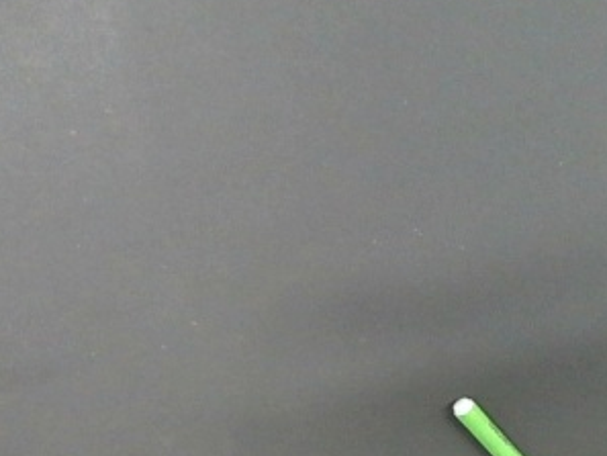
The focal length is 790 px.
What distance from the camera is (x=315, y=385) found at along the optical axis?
0.554 meters

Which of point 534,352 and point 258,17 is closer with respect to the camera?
point 258,17

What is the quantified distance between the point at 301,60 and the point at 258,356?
0.649 feet

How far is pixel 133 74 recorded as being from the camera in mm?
516

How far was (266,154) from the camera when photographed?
53.0 centimetres

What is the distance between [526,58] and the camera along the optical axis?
1.765 feet

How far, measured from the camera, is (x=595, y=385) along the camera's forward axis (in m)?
0.572

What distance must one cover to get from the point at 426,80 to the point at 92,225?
9.26 inches

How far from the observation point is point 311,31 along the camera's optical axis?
1.716 ft

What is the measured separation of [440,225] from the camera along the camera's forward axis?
547 millimetres

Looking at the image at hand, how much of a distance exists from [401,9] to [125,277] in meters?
0.246

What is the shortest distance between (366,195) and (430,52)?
0.316 feet

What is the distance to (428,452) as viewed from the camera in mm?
568

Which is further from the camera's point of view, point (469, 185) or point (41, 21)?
point (469, 185)

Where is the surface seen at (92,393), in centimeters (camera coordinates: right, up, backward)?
(-14.9, -11.7, -54.0)

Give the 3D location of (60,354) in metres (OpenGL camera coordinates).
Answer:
(-0.170, -0.088, -0.535)

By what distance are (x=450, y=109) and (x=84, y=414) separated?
322mm

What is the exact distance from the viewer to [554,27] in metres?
0.537

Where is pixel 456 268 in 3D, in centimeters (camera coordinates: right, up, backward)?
(10.2, -2.9, -55.2)

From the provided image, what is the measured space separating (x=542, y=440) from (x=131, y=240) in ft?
1.060
